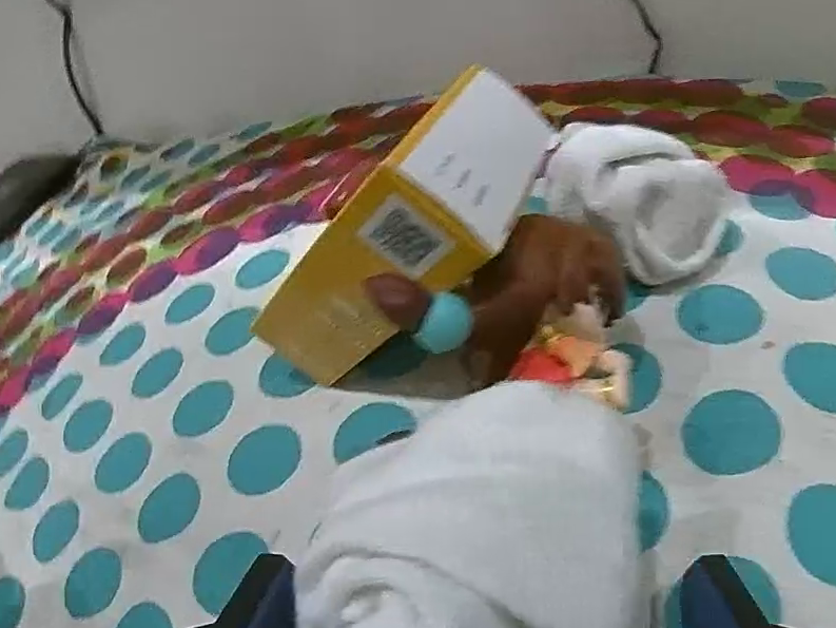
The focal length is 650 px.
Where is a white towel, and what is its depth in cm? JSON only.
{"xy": [470, 562], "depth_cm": 8.6}
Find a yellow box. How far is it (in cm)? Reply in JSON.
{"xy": [441, 204], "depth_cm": 12.3}
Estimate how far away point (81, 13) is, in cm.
32.1
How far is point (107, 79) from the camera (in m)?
0.364
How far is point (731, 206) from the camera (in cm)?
20.3
